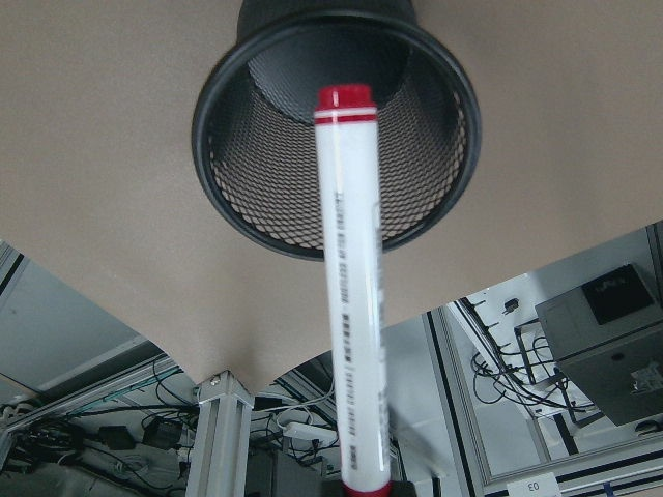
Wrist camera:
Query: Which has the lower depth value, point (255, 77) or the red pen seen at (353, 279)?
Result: the red pen seen at (353, 279)
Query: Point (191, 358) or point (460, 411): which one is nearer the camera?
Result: point (191, 358)
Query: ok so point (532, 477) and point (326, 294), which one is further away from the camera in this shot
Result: point (532, 477)
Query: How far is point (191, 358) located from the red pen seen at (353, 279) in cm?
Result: 32.1 centimetres
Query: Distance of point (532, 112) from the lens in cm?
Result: 26.4 centimetres
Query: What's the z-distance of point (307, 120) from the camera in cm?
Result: 25.5 centimetres
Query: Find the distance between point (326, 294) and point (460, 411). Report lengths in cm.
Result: 72.9 centimetres
